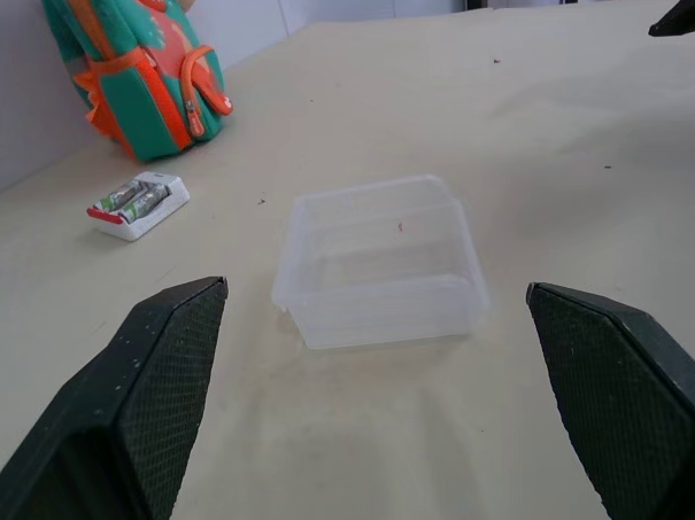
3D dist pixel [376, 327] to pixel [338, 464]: 7.7 centimetres
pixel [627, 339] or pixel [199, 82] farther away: pixel [199, 82]
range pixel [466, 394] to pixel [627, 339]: 15.3 centimetres
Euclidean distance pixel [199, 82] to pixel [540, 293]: 51.2 centimetres
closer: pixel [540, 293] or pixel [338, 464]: pixel [540, 293]
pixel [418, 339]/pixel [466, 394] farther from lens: pixel [418, 339]
